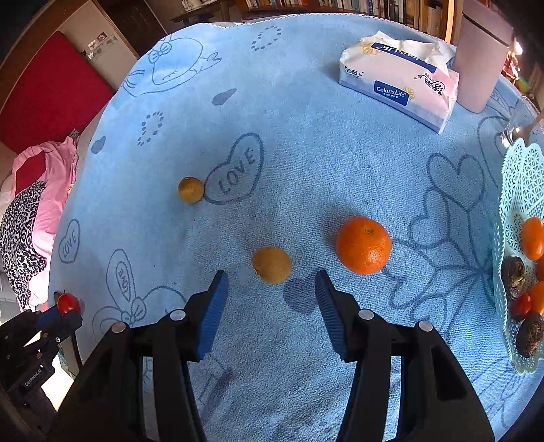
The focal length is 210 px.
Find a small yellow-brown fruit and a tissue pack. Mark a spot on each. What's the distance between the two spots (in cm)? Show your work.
Small yellow-brown fruit: at (272, 265), depth ≈ 13.9 cm
Tissue pack: at (401, 79), depth ≈ 13.2 cm
Gap in the image plane ≈ 20.4 cm
Depth gap = 13.9 - 13.2 = 0.7 cm
Total distance = √(gap in the image plane² + depth gap²) = √(20.4² + 0.7²) = 20.4 cm
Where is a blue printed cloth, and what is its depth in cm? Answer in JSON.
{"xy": [306, 153], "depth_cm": 18.1}
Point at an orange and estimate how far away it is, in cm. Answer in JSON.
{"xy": [363, 245], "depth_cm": 12.0}
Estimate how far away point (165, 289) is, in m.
0.181
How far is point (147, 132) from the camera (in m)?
0.258
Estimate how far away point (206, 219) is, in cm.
19.0
